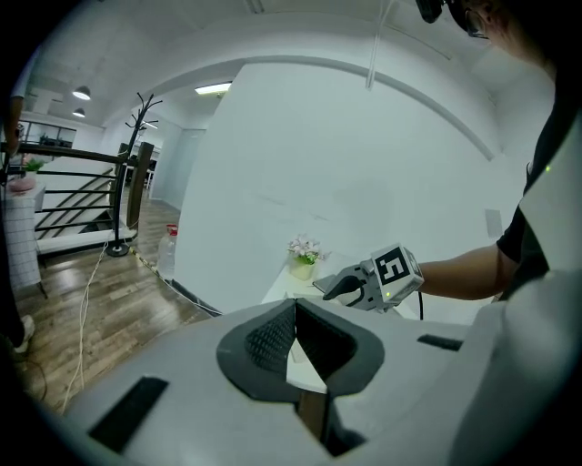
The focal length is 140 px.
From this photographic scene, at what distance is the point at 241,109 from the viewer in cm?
76.0

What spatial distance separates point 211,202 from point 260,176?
0.399 meters

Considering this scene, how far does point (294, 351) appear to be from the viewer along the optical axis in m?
0.236

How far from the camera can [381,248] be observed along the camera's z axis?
70.6cm

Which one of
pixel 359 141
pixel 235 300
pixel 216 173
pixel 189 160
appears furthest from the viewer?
pixel 189 160

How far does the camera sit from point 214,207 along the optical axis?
2.827 ft

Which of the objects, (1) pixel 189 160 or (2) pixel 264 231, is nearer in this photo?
(2) pixel 264 231

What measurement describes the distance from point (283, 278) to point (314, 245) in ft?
0.698

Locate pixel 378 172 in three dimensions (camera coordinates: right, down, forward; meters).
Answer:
(0.489, -0.335, 0.666)

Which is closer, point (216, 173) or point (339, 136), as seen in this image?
point (339, 136)

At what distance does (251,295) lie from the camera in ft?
2.902

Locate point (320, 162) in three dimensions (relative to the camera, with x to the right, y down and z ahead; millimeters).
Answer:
(160, -391, 718)

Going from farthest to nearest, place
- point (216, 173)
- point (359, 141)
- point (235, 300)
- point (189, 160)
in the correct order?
point (189, 160) → point (235, 300) → point (216, 173) → point (359, 141)

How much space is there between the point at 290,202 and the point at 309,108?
0.623 m

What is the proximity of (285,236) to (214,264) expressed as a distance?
23.15 inches

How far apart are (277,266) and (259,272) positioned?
134 mm

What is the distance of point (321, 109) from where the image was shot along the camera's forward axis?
26.66 inches

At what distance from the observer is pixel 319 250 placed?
0.622 metres

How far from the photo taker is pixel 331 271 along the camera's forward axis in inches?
30.32

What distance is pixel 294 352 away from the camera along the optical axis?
0.774ft

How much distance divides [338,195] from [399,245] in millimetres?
565

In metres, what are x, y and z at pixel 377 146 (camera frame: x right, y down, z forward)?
(0.498, -0.494, 0.649)

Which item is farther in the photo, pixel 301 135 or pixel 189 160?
pixel 189 160
